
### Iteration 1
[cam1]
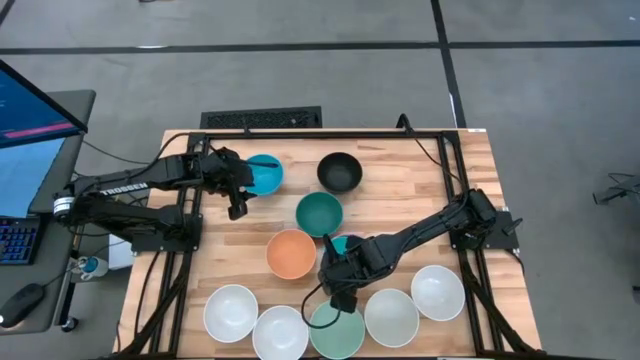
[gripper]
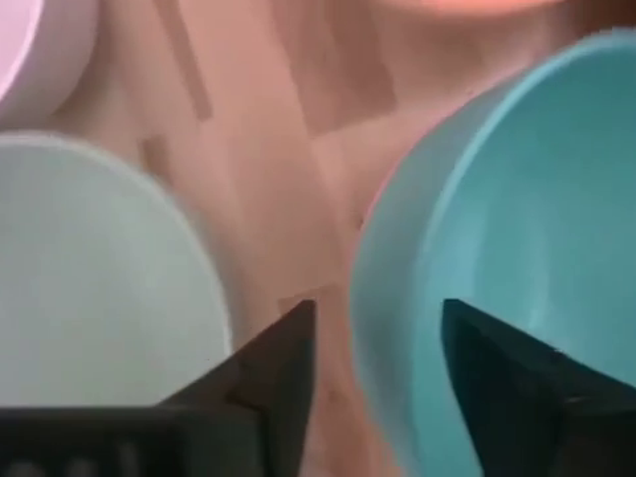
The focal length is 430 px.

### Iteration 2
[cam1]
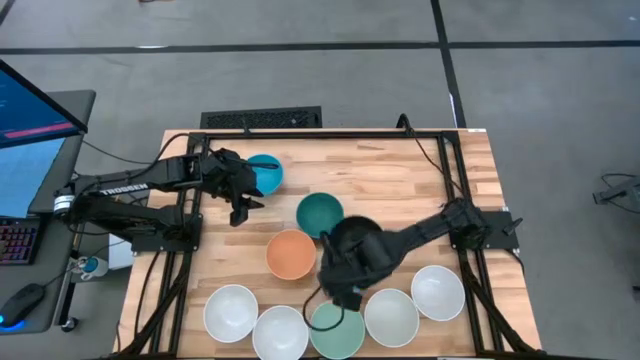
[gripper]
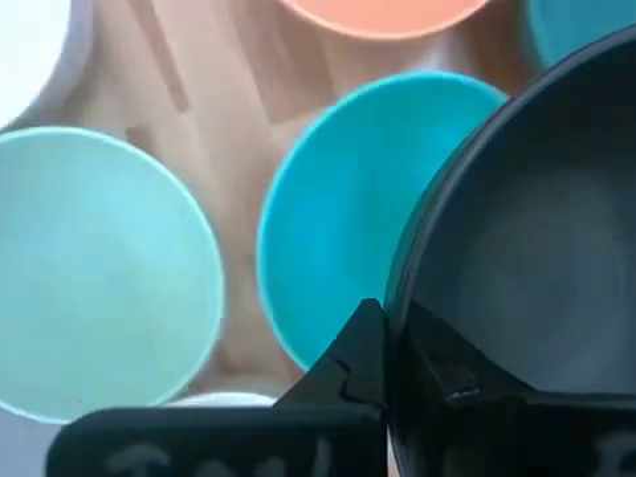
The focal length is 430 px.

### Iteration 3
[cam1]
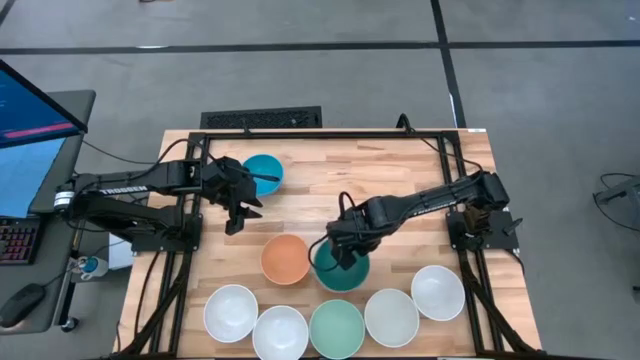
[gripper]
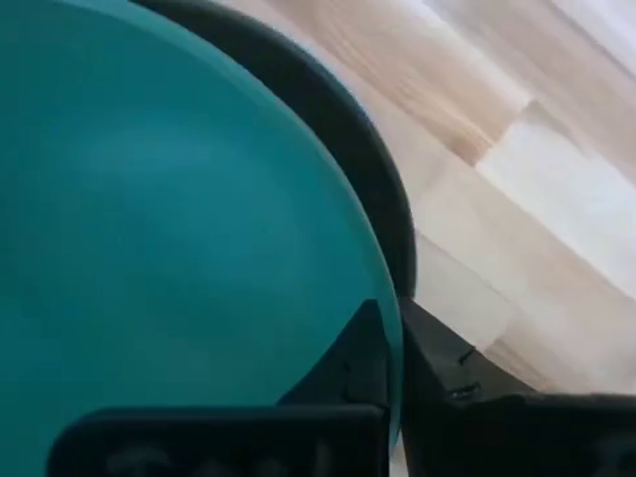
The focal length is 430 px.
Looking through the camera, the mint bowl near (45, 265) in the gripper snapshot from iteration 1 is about 20.8 cm away.
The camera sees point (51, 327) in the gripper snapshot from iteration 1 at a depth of 20.9 cm.
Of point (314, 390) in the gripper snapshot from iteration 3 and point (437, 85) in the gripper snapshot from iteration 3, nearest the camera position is point (314, 390) in the gripper snapshot from iteration 3.
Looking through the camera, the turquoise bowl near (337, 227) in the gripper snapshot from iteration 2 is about 25.1 cm away.
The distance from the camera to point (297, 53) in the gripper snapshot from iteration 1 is 21.2 cm.
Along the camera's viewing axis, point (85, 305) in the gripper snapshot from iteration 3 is 14.3 cm out.
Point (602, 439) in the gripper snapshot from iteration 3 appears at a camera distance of 3.4 cm.
